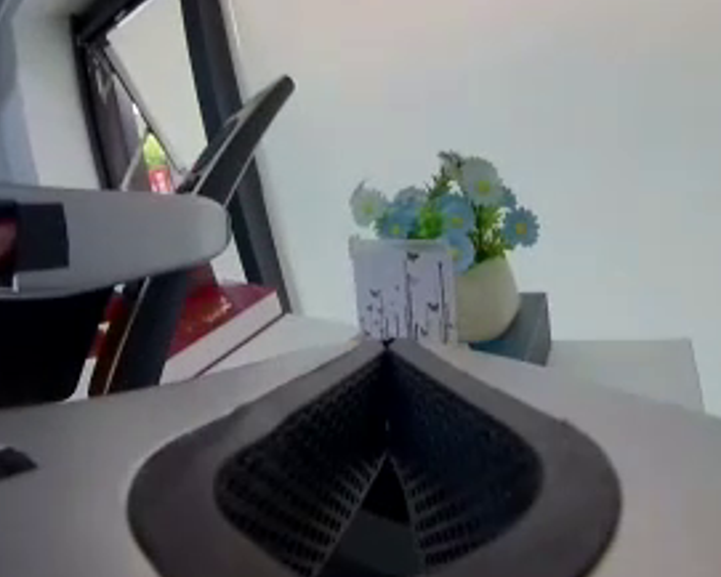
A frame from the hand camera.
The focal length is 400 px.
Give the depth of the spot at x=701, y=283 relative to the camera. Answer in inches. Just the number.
25.6
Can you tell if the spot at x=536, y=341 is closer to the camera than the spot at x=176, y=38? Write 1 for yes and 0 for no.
1
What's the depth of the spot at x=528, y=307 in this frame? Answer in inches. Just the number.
17.1
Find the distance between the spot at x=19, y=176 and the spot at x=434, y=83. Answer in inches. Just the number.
73.1
